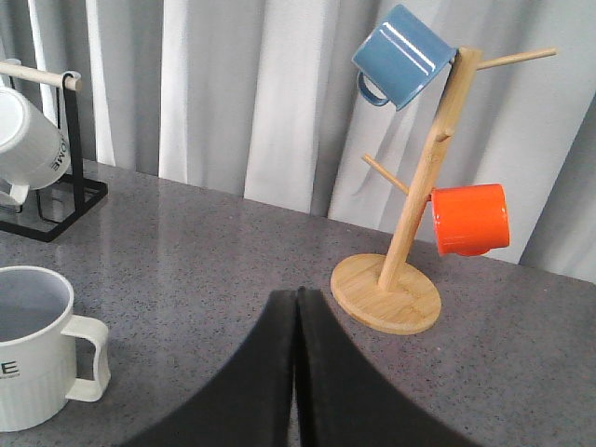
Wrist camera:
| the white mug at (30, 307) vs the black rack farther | black rack |
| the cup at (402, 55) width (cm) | 9.0 |
